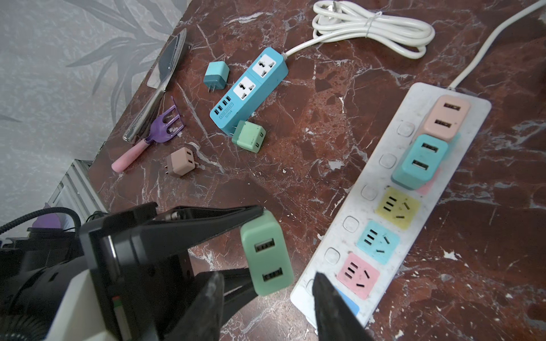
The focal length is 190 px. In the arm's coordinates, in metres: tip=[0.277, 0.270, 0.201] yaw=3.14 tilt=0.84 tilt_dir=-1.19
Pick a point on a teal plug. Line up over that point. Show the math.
Teal plug: pixel (419, 160)
Going straight down, the gripper lands at: (280, 272)
Gap right in the image ≈ 0.111 m
Gap up in the image ≈ 0.082 m
Image right, in the arm's axes = (cos(yaw), sin(yaw)) = (cos(3.14), sin(3.14)) = (-1.000, 0.002)
Image up, in the arm's axes = (-sin(yaw), cos(yaw)) = (-0.002, -1.000)
Move = gap right · image right + gap up · image up = 0.111 · (-1.000, 0.002) + 0.082 · (-0.002, -1.000) = (-0.111, -0.082) m
Target = tip + move = (0.277, 0.270) + (-0.111, -0.082) = (0.166, 0.188) m
Length of the move = √((-0.111)² + (-0.082)²) = 0.138 m
Lined up already (within 0.02 m)? 0.138 ≥ 0.02, so no
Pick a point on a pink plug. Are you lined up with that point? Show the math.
Pink plug: pixel (446, 118)
Going straight down, the gripper lands at: (280, 272)
Gap right in the image ≈ 0.138 m
Gap up in the image ≈ 0.118 m
Image right, in the arm's axes = (cos(yaw), sin(yaw)) = (cos(3.14), sin(3.14)) = (-1.000, 0.002)
Image up, in the arm's axes = (-sin(yaw), cos(yaw)) = (-0.002, -1.000)
Move = gap right · image right + gap up · image up = 0.138 · (-1.000, 0.002) + 0.118 · (-0.002, -1.000) = (-0.138, -0.118) m
Target = tip + move = (0.277, 0.270) + (-0.138, -0.118) = (0.139, 0.152) m
Length of the move = √((-0.138)² + (-0.118)²) = 0.182 m
Lined up (within 0.02 m)? 0.182 ≥ 0.02, so no
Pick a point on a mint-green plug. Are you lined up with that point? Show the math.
Mint-green plug: pixel (267, 253)
Going straight down, the gripper lands at: (280, 272)
Gap right in the image ≈ -0.006 m
Gap up in the image ≈ 0.010 m
Image right, in the arm's axes = (cos(yaw), sin(yaw)) = (cos(3.14), sin(3.14)) = (-1.000, 0.002)
Image up, in the arm's axes = (-sin(yaw), cos(yaw)) = (-0.002, -1.000)
Move = gap right · image right + gap up · image up = -0.006 · (-1.000, 0.002) + 0.010 · (-0.002, -1.000) = (0.006, -0.010) m
Target = tip + move = (0.277, 0.270) + (0.006, -0.010) = (0.283, 0.260) m
Length of the move = √(0.006² + (-0.010)²) = 0.012 m
Lined up (within 0.02 m)? 0.012 < 0.02, so yes
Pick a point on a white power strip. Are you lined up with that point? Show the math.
White power strip: pixel (392, 189)
Going straight down, the gripper lands at: (280, 272)
Gap right in the image ≈ 0.095 m
Gap up in the image ≈ 0.067 m
Image right, in the arm's axes = (cos(yaw), sin(yaw)) = (cos(3.14), sin(3.14)) = (-1.000, 0.002)
Image up, in the arm's axes = (-sin(yaw), cos(yaw)) = (-0.002, -1.000)
Move = gap right · image right + gap up · image up = 0.095 · (-1.000, 0.002) + 0.067 · (-0.002, -1.000) = (-0.095, -0.067) m
Target = tip + move = (0.277, 0.270) + (-0.095, -0.067) = (0.182, 0.203) m
Length of the move = √((-0.095)² + (-0.067)²) = 0.116 m
Lined up (within 0.02 m)? 0.116 ≥ 0.02, so no
